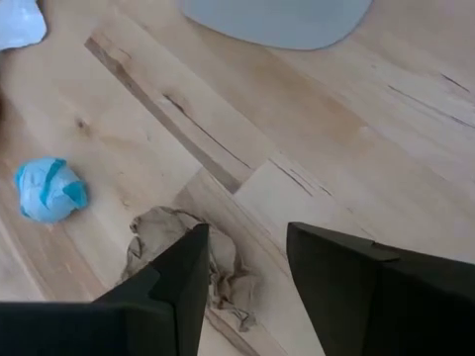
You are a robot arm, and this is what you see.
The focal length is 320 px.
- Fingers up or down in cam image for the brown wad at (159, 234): down
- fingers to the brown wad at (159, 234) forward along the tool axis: 8 cm
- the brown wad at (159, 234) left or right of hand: left
